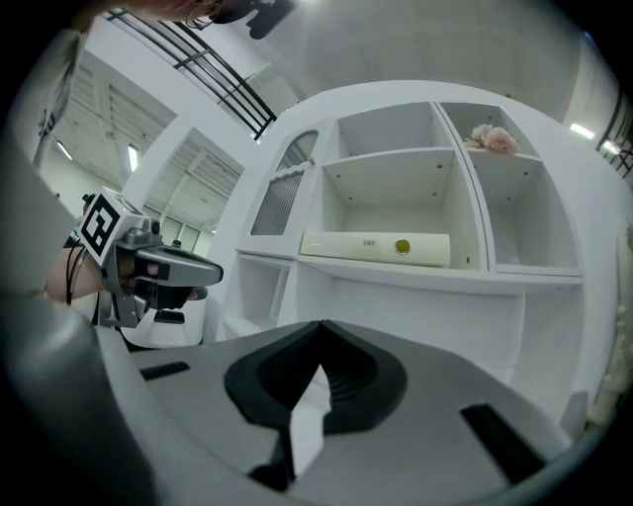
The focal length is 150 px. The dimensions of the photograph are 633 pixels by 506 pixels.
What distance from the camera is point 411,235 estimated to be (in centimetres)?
24.8

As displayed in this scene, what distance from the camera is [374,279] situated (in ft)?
1.259

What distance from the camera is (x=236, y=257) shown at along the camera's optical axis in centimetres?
51.2

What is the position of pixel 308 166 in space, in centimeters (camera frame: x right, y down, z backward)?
(-3.4, -27.7, -45.9)

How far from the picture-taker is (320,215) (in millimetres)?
451

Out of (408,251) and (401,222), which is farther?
(401,222)

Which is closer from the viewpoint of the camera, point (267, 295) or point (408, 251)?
point (408, 251)

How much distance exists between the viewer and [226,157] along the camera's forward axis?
1.437 metres

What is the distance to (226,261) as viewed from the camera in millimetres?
1005

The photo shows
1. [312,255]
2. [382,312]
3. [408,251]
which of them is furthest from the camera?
[382,312]

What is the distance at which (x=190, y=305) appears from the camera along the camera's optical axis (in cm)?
64.7

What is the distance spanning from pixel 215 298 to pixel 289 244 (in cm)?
94.5

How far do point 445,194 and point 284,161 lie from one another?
60.8 centimetres

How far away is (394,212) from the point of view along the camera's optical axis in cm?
50.9

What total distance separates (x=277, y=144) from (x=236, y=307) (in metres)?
1.464

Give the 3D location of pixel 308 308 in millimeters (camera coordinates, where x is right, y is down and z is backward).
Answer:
(-30, 173, -419)

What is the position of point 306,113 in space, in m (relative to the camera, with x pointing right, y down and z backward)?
(-0.124, -1.390, -1.204)

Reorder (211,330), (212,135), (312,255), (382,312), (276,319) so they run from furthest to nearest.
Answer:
1. (212,135)
2. (211,330)
3. (276,319)
4. (382,312)
5. (312,255)

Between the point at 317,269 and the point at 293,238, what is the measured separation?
12.4 centimetres

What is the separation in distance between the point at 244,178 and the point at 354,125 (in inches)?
50.69

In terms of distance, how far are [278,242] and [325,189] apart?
23.2 cm

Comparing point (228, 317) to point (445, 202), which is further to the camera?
point (228, 317)

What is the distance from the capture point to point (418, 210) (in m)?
0.465
